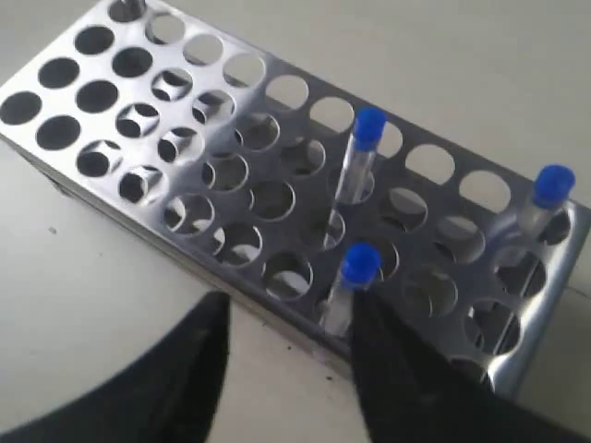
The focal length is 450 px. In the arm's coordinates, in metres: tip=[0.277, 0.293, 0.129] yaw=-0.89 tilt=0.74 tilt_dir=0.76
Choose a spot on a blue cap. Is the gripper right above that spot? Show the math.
Blue cap: pixel (555, 182)
Spot straight below the gripper: (300, 343)
Offset right in the image ≈ 0.091 m
Offset up in the image ≈ 0.054 m
Image right, in the arm's axes = (cos(yaw), sin(yaw)) = (cos(-0.89), sin(-0.89)) = (0.629, -0.777)
Image up, in the arm's axes = (-sin(yaw), cos(yaw)) = (0.777, 0.629)
Move = offset right × image right + offset up × image up = 0.091 × (0.629, -0.777) + 0.054 × (0.777, 0.629) = (0.099, -0.037) m
New position = tip + move = (0.277, 0.293) + (0.099, -0.037) = (0.376, 0.256) m
Distance to move = √(0.099² + (-0.037)²) = 0.106 m
Lined up (within 0.02 m)? 0.106 ≥ 0.02, so no
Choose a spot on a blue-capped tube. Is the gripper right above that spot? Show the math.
Blue-capped tube: pixel (362, 262)
Spot straight below the gripper: (300, 343)
Offset right in the image ≈ 0.022 m
Offset up in the image ≈ 0.022 m
Image right, in the arm's axes = (cos(yaw), sin(yaw)) = (cos(-0.89), sin(-0.89)) = (0.629, -0.777)
Image up, in the arm's axes = (-sin(yaw), cos(yaw)) = (0.777, 0.629)
Move = offset right × image right + offset up × image up = 0.022 × (0.629, -0.777) + 0.022 × (0.777, 0.629) = (0.031, -0.003) m
New position = tip + move = (0.277, 0.293) + (0.031, -0.003) = (0.308, 0.290) m
Distance to move = √(0.031² + (-0.003)²) = 0.031 m
Lined up (within 0.02 m)? 0.031 ≥ 0.02, so no
